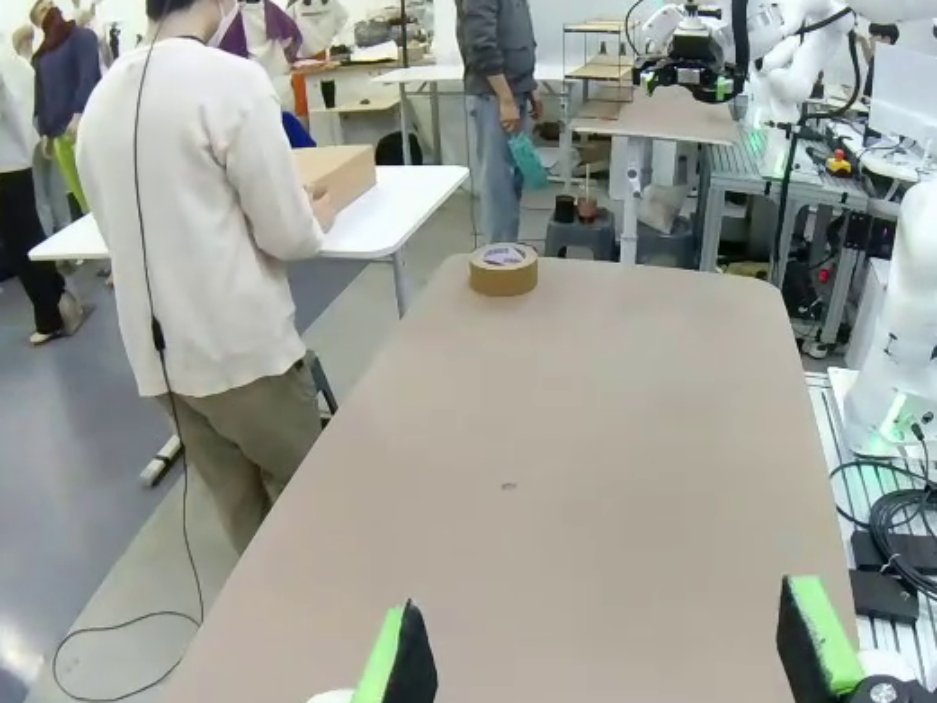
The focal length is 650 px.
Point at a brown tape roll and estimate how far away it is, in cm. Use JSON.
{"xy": [504, 270], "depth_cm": 98.6}
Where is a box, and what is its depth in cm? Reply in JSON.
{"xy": [340, 171], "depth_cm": 135.8}
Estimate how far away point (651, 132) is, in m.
2.072
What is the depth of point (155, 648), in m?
1.439
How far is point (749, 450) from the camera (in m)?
0.734
